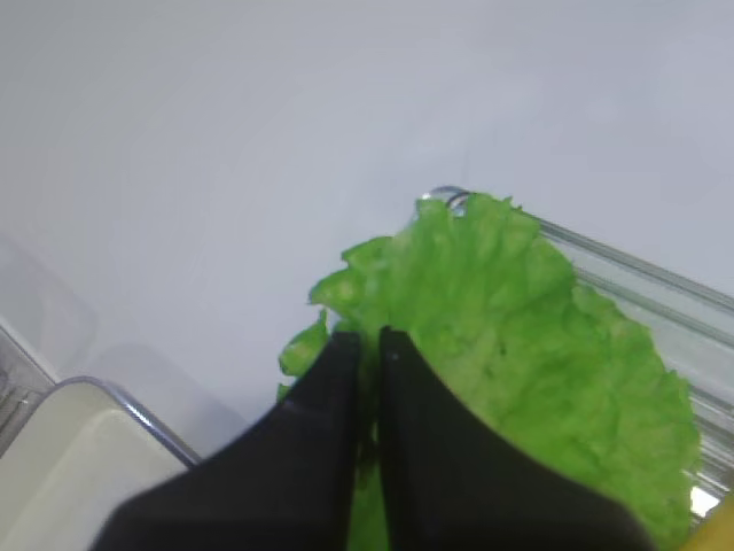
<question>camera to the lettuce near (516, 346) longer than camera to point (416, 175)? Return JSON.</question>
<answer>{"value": false}</answer>
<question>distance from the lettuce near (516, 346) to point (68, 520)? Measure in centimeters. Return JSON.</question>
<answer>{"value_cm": 23.4}</answer>
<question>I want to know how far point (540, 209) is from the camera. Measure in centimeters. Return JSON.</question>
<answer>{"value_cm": 24.9}</answer>
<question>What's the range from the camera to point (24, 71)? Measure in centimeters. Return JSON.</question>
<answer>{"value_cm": 44.3}</answer>
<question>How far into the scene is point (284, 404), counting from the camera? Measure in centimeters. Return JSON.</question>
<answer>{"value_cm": 8.6}</answer>
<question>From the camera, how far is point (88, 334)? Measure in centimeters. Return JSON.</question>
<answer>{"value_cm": 31.2}</answer>
